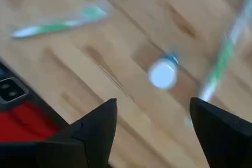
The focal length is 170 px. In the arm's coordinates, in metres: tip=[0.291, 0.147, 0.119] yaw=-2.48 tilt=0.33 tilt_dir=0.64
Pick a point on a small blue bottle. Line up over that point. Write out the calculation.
Small blue bottle: at (164, 74)
Spot straight below the gripper: (167, 82)
Gap right in the picture: about -0.003 m
Gap up in the picture: about 0.007 m
Picture right, in the arm's axes = (cos(yaw), sin(yaw)) = (cos(-2.48), sin(-2.48)) = (-0.789, -0.614)
Picture up, in the arm's axes = (-sin(yaw), cos(yaw)) = (0.614, -0.789)
Move = gap right * picture right + gap up * picture up = -0.003 * (-0.789, -0.614) + 0.007 * (0.614, -0.789) = (0.007, -0.004) m
New position = tip + move = (0.291, 0.147) + (0.007, -0.004) = (0.298, 0.143) m
Length of the move = sqrt(0.007^2 + (-0.004)^2) = 0.008 m
Lined up before the move (within 0.02 m)? 0.008 < 0.02, so yes
